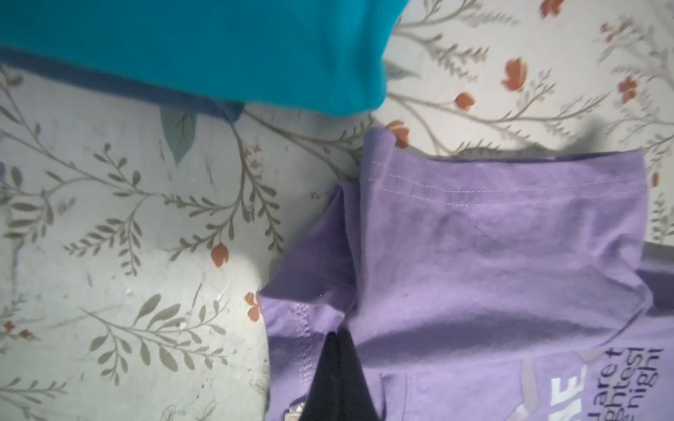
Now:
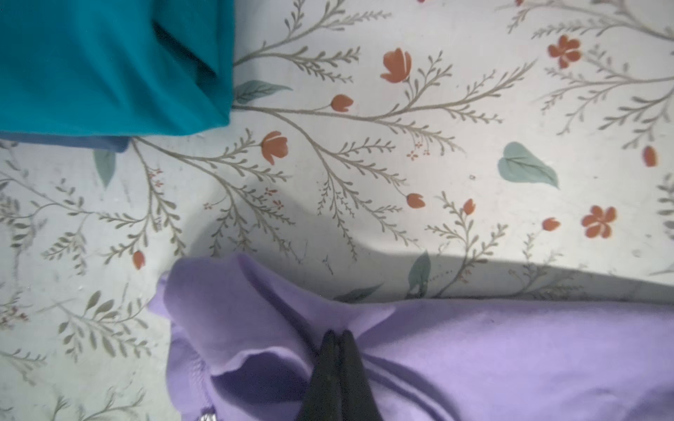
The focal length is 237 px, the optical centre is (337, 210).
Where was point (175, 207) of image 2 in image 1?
[274, 194]
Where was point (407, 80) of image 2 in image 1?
[520, 90]
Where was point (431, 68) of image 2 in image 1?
[540, 83]
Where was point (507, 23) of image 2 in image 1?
[597, 56]
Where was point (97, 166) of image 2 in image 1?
[166, 133]
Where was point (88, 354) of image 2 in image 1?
[137, 372]
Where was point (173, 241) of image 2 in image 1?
[268, 234]
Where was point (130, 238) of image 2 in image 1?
[209, 229]
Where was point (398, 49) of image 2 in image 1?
[519, 59]
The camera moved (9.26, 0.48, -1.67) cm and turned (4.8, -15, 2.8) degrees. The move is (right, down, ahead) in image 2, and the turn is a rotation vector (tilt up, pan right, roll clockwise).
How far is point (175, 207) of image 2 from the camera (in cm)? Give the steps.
Match in image 1: (274, 194)
Lens distortion: small
Without the rotation = (274, 194) rotated by (-4.8, 15, -2.8) degrees = (337, 216)
Shift in x = 337 − 175 = 162 px
Pixels from centre = 337 − 337 = 0 px
Depth = (focal length × move right − pixels from centre × move ahead) ÷ shift = (237 × 9.26 − 0 × (-1.67)) ÷ 162 = (2194.62 − 0) ÷ 162 = 2194.62 ÷ 162 = 13.5 cm
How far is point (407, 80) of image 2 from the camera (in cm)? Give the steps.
Match in image 1: (520, 90)
Lens distortion: small, but non-square pixels can throw off triangulation
Estimated depth ≈ 12.1 cm
